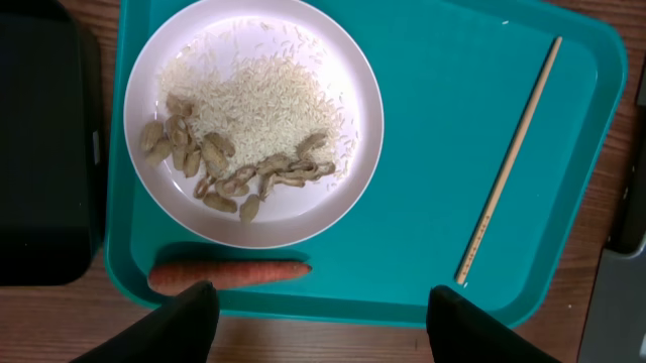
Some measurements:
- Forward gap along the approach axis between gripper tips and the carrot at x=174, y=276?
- About 12.4 cm.
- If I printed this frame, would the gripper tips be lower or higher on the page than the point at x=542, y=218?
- Lower.
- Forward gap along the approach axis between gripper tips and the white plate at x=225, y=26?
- About 18.8 cm.
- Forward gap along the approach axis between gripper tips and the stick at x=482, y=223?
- About 19.6 cm.
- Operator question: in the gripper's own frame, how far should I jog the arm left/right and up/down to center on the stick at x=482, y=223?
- Right by 15.4 cm; down by 10.2 cm.
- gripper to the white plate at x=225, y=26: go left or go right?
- Left.
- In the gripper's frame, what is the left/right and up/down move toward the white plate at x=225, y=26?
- Left by 7.0 cm; up by 7.0 cm.
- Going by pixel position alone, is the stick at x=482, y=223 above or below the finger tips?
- Above.
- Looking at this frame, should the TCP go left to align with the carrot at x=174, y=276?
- Yep.
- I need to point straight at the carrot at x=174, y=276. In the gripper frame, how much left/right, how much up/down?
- Left by 11.6 cm; down by 10.5 cm.
